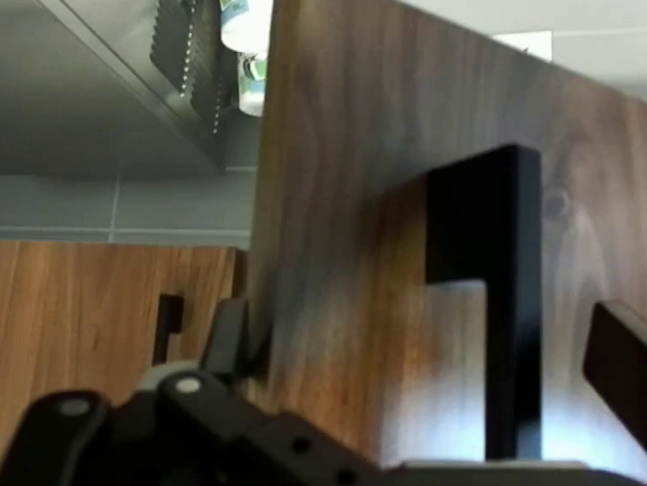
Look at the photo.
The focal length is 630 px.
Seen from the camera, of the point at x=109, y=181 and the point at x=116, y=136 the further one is the point at x=109, y=181.
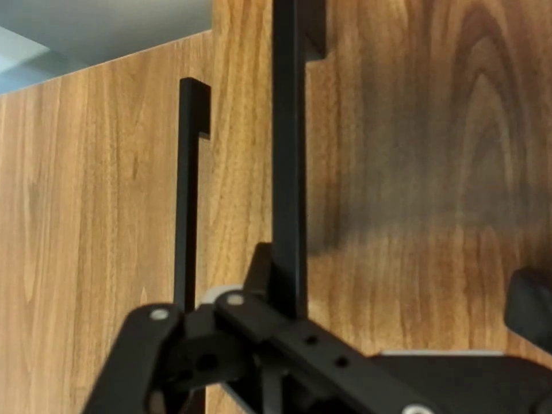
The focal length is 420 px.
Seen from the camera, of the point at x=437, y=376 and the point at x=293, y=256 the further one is the point at x=293, y=256.
